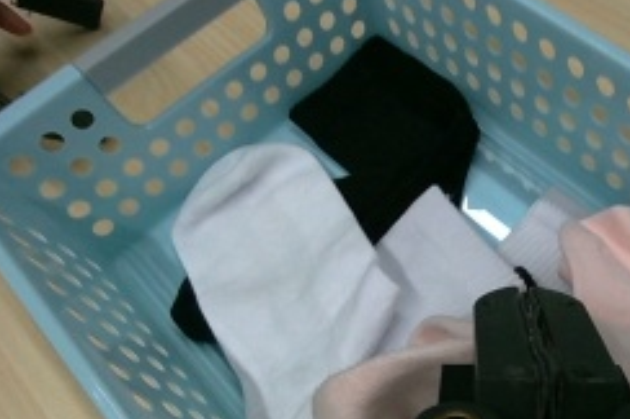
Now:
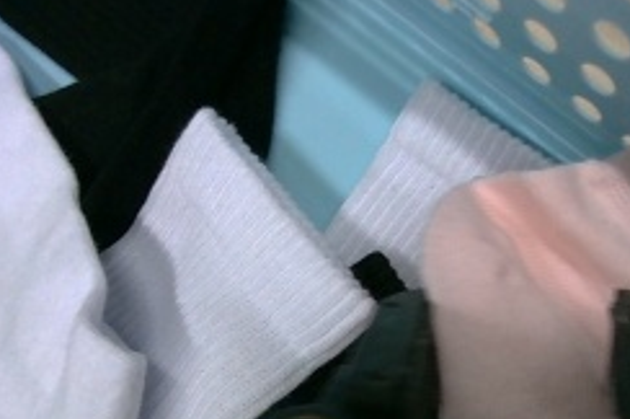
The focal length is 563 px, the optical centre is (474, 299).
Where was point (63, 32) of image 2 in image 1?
[350, 151]
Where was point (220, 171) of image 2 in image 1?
[441, 215]
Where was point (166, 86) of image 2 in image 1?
[413, 175]
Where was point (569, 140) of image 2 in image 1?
hidden
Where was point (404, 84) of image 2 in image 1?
[537, 189]
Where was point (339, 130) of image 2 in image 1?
[496, 210]
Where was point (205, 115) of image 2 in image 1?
[434, 188]
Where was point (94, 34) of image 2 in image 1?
[367, 153]
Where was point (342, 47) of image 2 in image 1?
[501, 170]
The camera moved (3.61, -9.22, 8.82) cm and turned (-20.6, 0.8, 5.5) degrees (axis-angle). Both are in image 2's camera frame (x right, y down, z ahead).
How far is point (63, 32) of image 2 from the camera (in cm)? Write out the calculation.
Same point in image 1: (350, 151)
Lens distortion: small
Without the rotation = (350, 151) rotated by (20.6, -0.8, -5.5) degrees = (291, -84)
Disparity in x = 291 - 63 = 228 px
Pixels from centre = 291 - 474 = -183 px
Depth = (focal length · move right - pixels from centre · move ahead) / disparity = (563 · 3.61 - (-183) · 8.82) / 228 = (2032.43 - (-1614.06)) / 228 = 3646.49 / 228 = 16.0 cm
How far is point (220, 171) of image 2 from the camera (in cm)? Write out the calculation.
Same point in image 1: (441, 215)
Lens distortion: small
Without the rotation = (441, 215) rotated by (20.6, -0.8, -5.5) degrees = (409, -9)
Disparity in x = 409 - 220 = 189 px
Pixels from centre = 409 - 474 = -65 px
Depth = (focal length · move right - pixels from centre · move ahead) / disparity = (563 · 3.61 - (-65) · 8.82) / 189 = (2032.43 - (-573.3)) / 189 = 2605.73 / 189 = 13.8 cm
